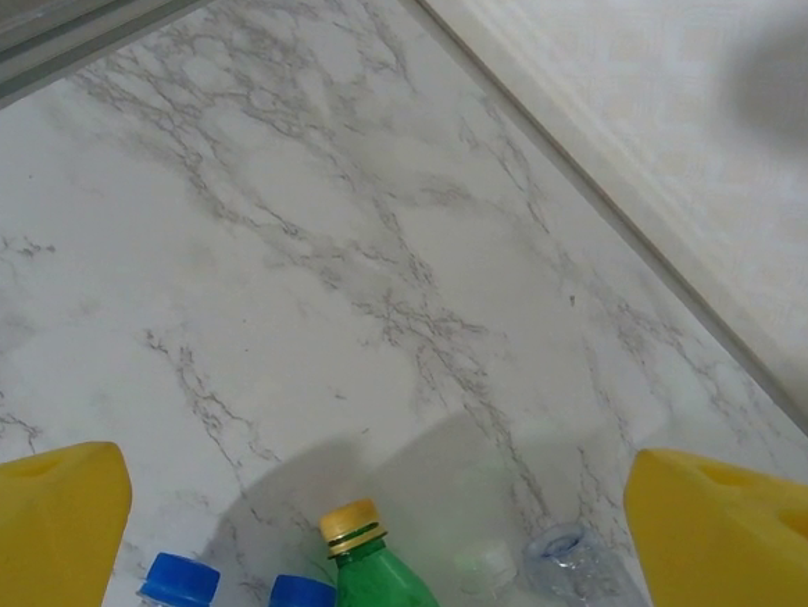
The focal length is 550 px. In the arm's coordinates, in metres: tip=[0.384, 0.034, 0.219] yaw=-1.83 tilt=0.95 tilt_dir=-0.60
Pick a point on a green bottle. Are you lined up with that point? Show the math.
Green bottle: at (381, 599)
Going straight down, the gripper lands at: (199, 491)
Error right in the image ≈ 0.079 m
Error up in the image ≈ -0.046 m
Image right, in the arm's axes = (cos(yaw), sin(yaw)) = (cos(-1.83), sin(-1.83)) = (-0.256, -0.967)
Image up, in the arm's axes = (-sin(yaw), cos(yaw)) = (0.967, -0.256)
Move = error right * image right + error up * image up = 0.079 * (-0.256, -0.967) + (-0.046) * (0.967, -0.256) = (-0.065, -0.065) m
New position = tip + move = (0.384, 0.034) + (-0.065, -0.065) = (0.319, -0.031) m
Length of the move = sqrt((-0.065)^2 + (-0.065)^2) = 0.092 m
Lined up (within 0.02 m)? 0.092 >= 0.02, so no
